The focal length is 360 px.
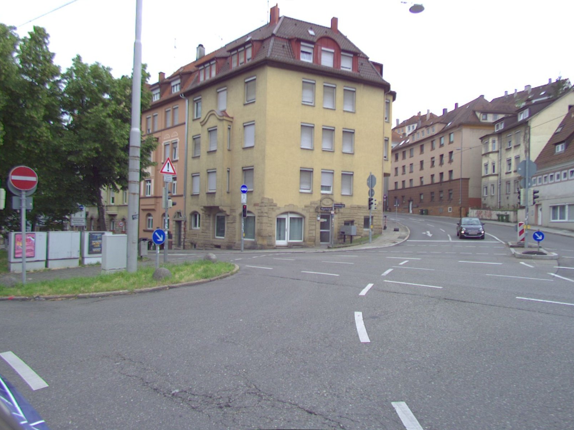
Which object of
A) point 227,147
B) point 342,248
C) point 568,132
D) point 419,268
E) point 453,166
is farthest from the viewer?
point 453,166

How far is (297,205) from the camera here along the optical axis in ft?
85.7

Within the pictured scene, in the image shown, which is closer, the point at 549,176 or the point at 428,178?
the point at 549,176

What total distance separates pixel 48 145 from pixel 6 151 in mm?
2134

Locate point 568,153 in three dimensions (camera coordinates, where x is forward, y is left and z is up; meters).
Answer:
(31.55, -25.13, 5.33)

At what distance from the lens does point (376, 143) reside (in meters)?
28.7

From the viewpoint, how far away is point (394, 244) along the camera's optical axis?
76.7ft

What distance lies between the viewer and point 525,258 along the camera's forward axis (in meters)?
14.0

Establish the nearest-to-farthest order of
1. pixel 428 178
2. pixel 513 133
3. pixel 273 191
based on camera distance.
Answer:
pixel 273 191, pixel 513 133, pixel 428 178

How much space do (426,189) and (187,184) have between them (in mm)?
46068

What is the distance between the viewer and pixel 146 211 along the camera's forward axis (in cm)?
3637

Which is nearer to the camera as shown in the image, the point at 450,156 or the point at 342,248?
the point at 342,248

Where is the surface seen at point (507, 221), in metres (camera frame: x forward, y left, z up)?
(41.48, -25.78, -0.78)

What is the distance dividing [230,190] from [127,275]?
17.5m

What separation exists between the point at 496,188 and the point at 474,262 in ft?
129

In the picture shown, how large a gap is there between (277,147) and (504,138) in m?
35.1

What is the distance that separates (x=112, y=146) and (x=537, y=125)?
147 ft

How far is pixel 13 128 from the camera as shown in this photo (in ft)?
53.2

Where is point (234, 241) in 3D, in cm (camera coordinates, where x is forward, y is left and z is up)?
(2712, 394, -193)

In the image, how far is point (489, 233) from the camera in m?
29.1

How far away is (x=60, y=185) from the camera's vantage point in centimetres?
1717

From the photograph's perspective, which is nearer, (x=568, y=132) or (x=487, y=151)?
(x=568, y=132)

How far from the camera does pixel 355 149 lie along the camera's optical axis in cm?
2799
